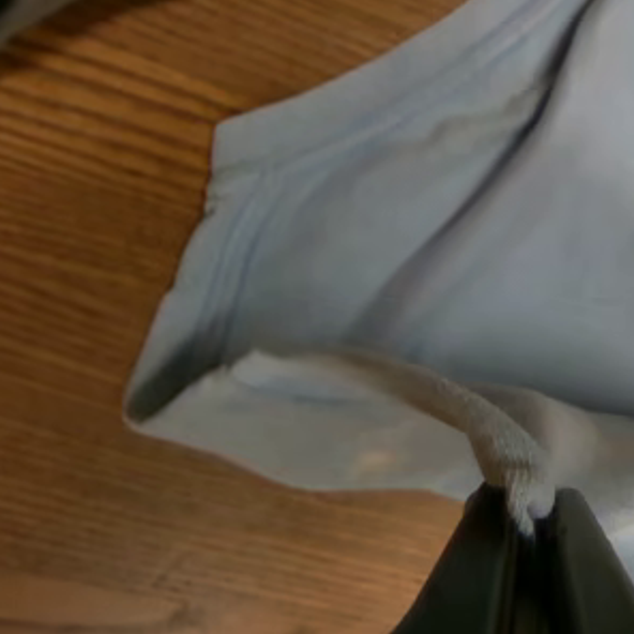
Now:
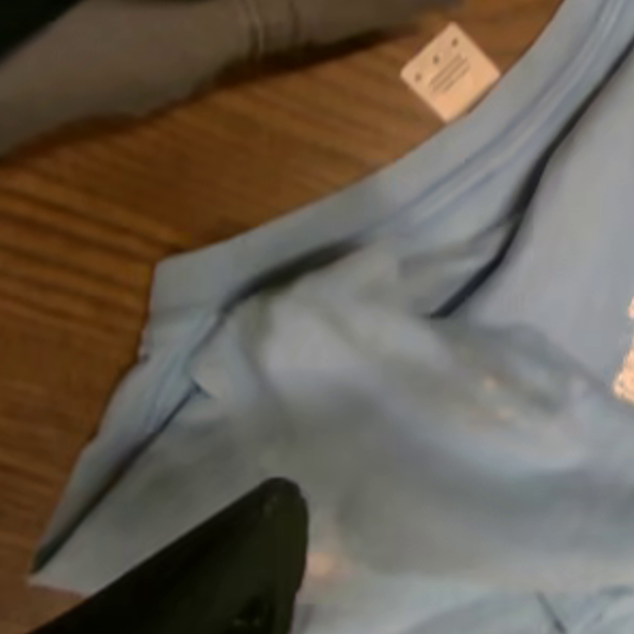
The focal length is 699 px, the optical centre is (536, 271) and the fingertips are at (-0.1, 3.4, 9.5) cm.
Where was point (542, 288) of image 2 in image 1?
[578, 148]
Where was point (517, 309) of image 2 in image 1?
[556, 168]
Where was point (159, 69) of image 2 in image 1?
out of view
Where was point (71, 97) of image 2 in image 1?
out of view
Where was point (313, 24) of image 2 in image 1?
out of view
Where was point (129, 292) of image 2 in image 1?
[191, 152]
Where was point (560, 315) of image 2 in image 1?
[595, 176]
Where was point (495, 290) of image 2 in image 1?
[535, 150]
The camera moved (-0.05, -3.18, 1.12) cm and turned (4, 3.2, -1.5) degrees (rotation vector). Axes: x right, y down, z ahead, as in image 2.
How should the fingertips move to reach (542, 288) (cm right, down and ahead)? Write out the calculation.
In image 1: (578, 148)
Lens distortion: small
With the camera's turn undone = (578, 148) rotated by (-4, -3.2, 1.5) degrees = (541, 199)
Shift in y = 199 - 288 = -89 px
Pixels from centre = 199 - 271 = -72 px
Depth = (focal length × move down - pixels from centre × move ahead) / shift = (699 × (-3.18) - (-72) × 1.12) / (-89) = (-2222.82 - (-80.64)) / (-89) = -2142.18 / (-89) = 24.1 cm
Right of the camera = (x - centre x) × depth / focal length = (542 - 536) × 24.1 / 699 = 0.2 cm
Down from the camera = (y - centre y) × depth / focal length = (288 - 271) × 24.1 / 699 = 0.6 cm
Offset = (right, down, depth) - fingertips = (0.2, 0.6, 24.1) - (-0.1, 3.4, 9.5) = (0.3, -2.8, 14.6) cm
Between the fingers? no
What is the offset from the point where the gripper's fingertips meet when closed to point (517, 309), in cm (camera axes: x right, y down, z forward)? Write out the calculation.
In image 1: (556, 168)
Lens distortion: small
With the camera's turn undone = (556, 168) rotated by (-4, -3.2, 1.5) degrees = (519, 217)
Shift in y = 217 - 309 = -92 px
Pixels from centre = 217 - 271 = -54 px
Depth = (focal length × move down - pixels from centre × move ahead) / shift = (699 × (-3.18) - (-54) × 1.12) / (-92) = (-2222.82 - (-60.48)) / (-92) = -2162.34 / (-92) = 23.5 cm
Right of the camera = (x - centre x) × depth / focal length = (517 - 536) × 23.5 / 699 = -0.6 cm
Down from the camera = (y - centre y) × depth / focal length = (309 - 271) × 23.5 / 699 = 1.3 cm
Offset = (right, down, depth) - fingertips = (-0.6, 1.3, 23.5) - (-0.1, 3.4, 9.5) = (-0.5, -2.1, 14.0) cm
Between the fingers? no
